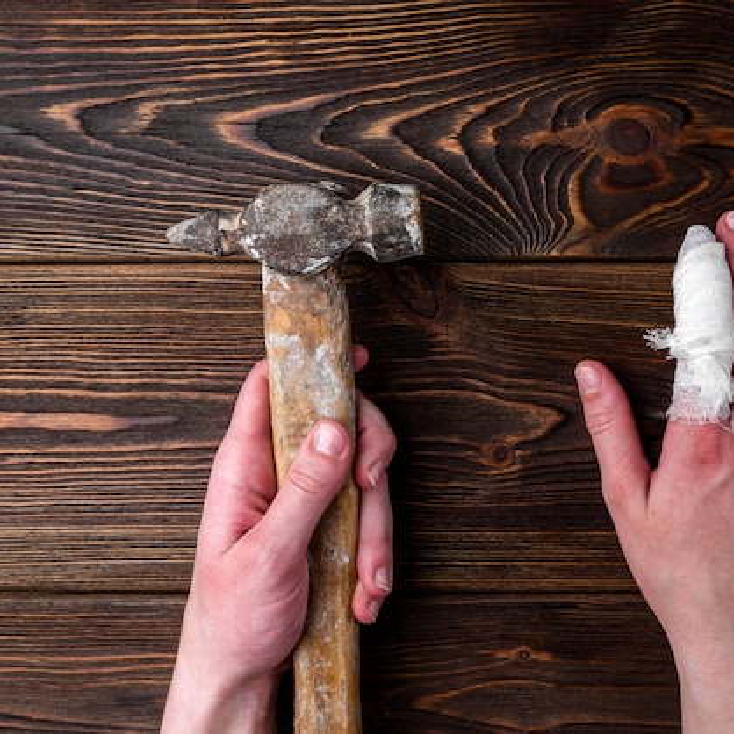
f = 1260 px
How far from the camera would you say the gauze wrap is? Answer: Measured from the camera, the gauze wrap is 53.4 cm away.
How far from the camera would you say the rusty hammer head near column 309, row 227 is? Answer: Measured from the camera, the rusty hammer head near column 309, row 227 is 50.7 cm away.
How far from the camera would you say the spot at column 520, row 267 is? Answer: Measured from the camera, the spot at column 520, row 267 is 56.7 cm away.
